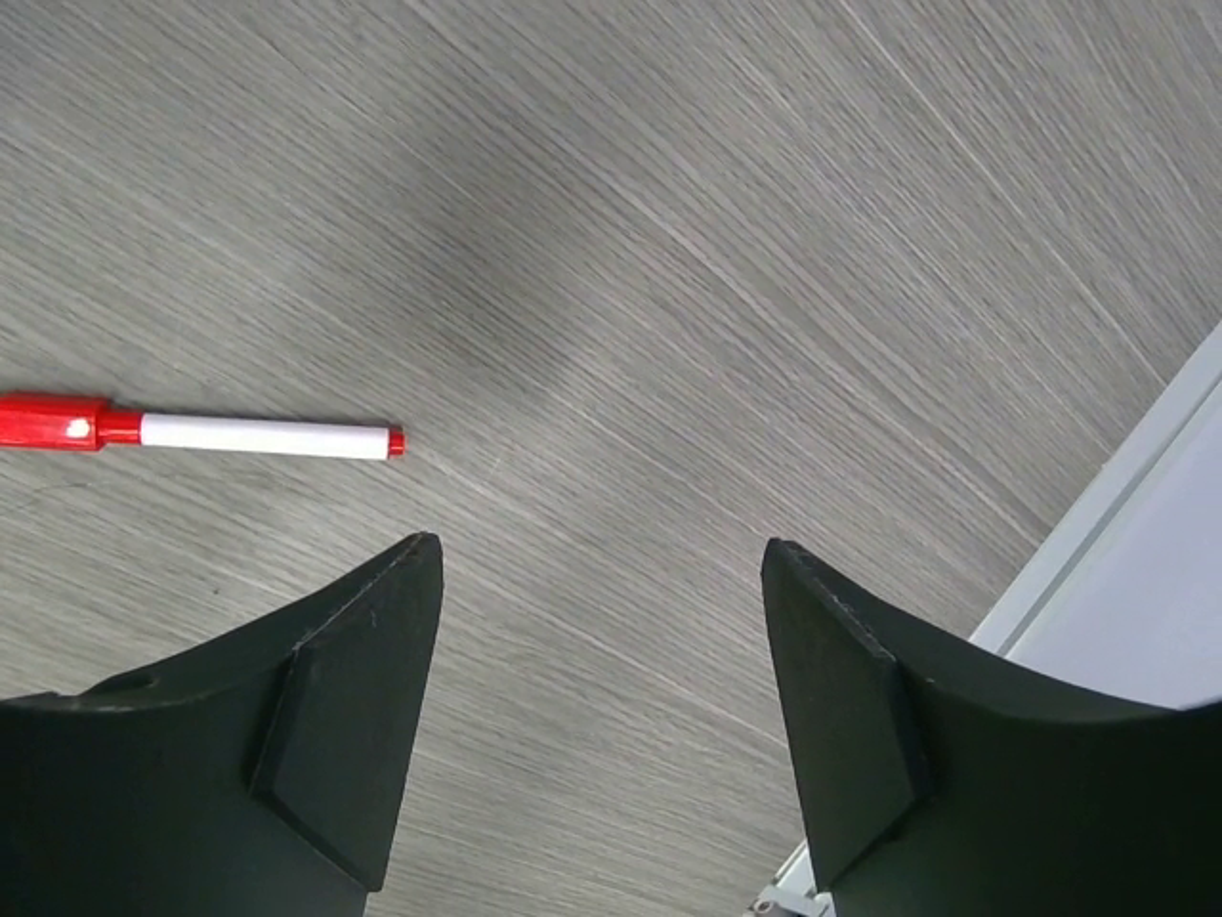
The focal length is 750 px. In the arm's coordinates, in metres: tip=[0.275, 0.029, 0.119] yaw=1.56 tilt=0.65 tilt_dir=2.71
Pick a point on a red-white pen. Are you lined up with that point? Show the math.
Red-white pen: at (35, 421)
Going straight down, the gripper lands at: (509, 424)
Offset right in the image ≈ -0.128 m
Offset up in the image ≈ 0.012 m
Image right, in the arm's axes = (cos(yaw), sin(yaw)) = (cos(1.56), sin(1.56)) = (0.011, 1.000)
Image up, in the arm's axes = (-sin(yaw), cos(yaw)) = (-1.000, 0.011)
Move = offset right × image right + offset up × image up = -0.128 × (0.011, 1.000) + 0.012 × (-1.000, 0.011) = (-0.013, -0.128) m
Target = tip + move = (0.275, 0.029) + (-0.013, -0.128) = (0.262, -0.099) m
Length of the move = √((-0.013)² + (-0.128)²) = 0.129 m
Lined up (within 0.02 m)? 0.129 ≥ 0.02, so no
